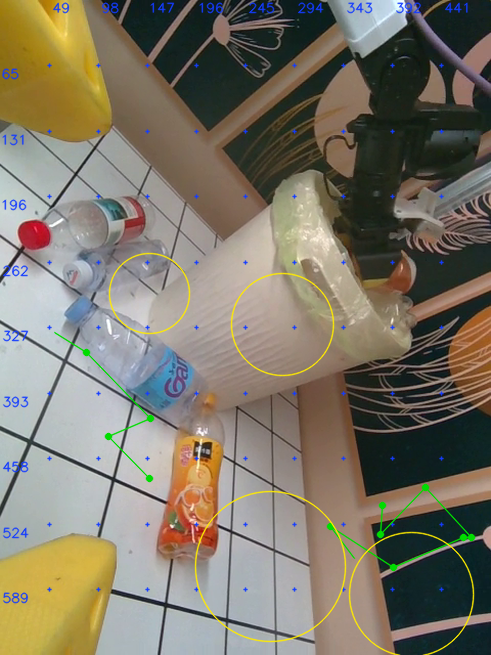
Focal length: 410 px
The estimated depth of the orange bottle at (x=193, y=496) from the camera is 0.445 meters.
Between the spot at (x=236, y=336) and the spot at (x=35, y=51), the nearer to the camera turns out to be the spot at (x=35, y=51).
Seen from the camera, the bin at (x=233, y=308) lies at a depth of 0.498 meters.
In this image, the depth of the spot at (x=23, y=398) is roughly 0.396 meters.
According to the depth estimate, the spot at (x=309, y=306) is 0.433 meters from the camera.
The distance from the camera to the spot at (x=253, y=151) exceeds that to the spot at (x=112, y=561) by 0.776 meters.
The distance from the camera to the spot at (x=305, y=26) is 0.697 meters.
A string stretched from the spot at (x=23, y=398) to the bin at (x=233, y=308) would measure 0.248 meters.
